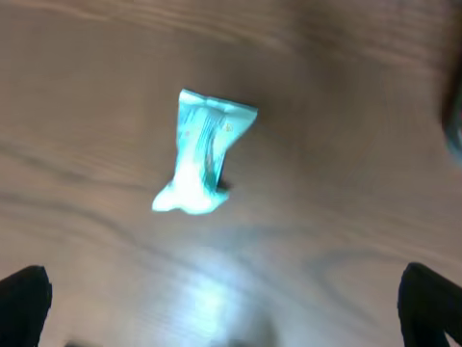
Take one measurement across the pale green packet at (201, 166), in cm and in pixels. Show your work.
Actual span ≈ 12.5 cm
Opposite edges: (190, 213), (219, 99)
Apparent span = √((219 − 190)² + (213 − 99)²) = 118 px
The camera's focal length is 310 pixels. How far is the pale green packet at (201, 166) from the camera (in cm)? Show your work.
Distance from the camera = focal length × actual span ÷ apparent span = 310 × 12.5 ÷ 118 = 32.8 cm
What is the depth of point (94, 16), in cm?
39.1
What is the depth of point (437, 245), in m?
0.301
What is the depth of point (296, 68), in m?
0.339
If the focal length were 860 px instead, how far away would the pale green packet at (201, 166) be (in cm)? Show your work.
Distance from the camera = focal length × actual span ÷ apparent span = 860 × 12.5 ÷ 118 = 91.1 cm
